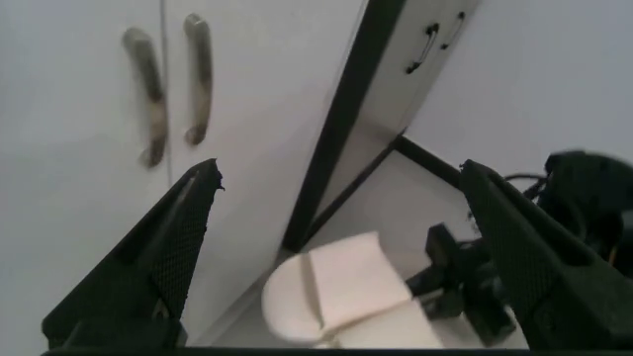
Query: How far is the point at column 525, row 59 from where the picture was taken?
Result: The camera is 92.0 centimeters from the point at column 525, row 59.
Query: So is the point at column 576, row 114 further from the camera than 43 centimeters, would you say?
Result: yes
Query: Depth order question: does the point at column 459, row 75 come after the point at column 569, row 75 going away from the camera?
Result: yes
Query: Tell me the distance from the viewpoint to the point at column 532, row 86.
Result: That's 94.0 centimeters.
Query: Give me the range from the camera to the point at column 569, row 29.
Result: It's roughly 83.8 centimeters from the lens.
